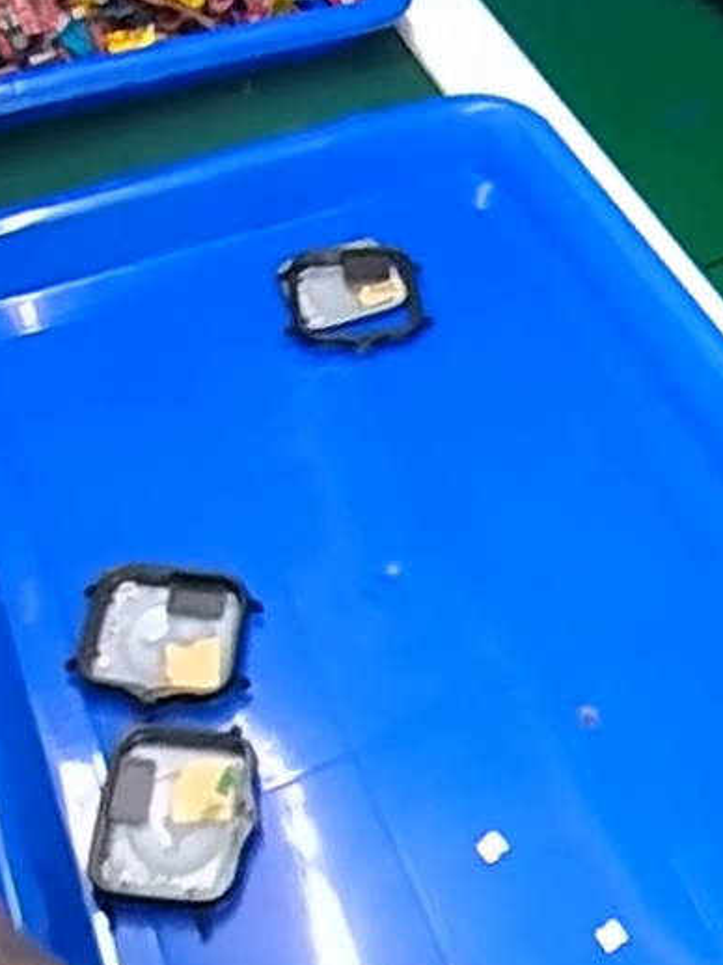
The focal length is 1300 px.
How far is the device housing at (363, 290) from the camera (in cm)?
45.0
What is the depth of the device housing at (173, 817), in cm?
32.6
